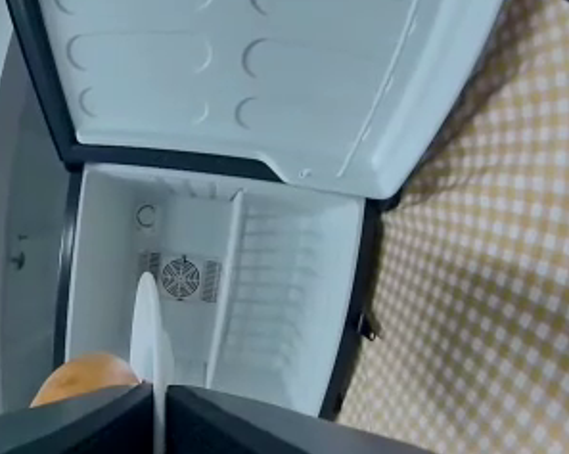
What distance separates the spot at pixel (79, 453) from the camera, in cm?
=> 4.5
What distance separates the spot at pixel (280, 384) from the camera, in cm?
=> 57.3
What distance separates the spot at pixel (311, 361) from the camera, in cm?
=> 50.2
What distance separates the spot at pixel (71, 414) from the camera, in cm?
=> 5.7
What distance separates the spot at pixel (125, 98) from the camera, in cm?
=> 26.1
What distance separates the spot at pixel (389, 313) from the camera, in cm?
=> 42.3
